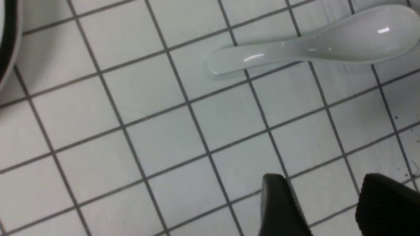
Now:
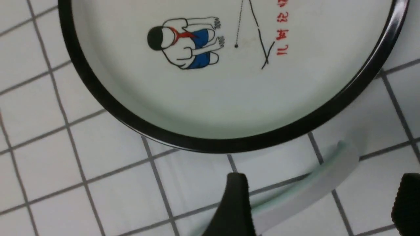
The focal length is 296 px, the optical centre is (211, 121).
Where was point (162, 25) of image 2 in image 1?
out of view
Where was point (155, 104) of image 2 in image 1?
out of view
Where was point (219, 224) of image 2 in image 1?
on the gripper
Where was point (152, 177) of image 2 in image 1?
out of view
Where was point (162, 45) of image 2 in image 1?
out of view
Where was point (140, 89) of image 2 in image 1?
out of view
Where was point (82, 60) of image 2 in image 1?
out of view
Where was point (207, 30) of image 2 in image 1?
out of view
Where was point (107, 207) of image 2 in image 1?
out of view
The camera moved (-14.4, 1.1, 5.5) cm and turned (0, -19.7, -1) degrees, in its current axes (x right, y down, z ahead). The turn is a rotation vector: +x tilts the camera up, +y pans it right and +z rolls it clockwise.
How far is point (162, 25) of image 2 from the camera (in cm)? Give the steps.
In image 1: out of view, so can't triangulate
Depth ≈ 17.4 cm
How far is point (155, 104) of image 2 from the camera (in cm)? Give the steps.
In image 1: out of view, so can't triangulate
Depth ≈ 17.0 cm
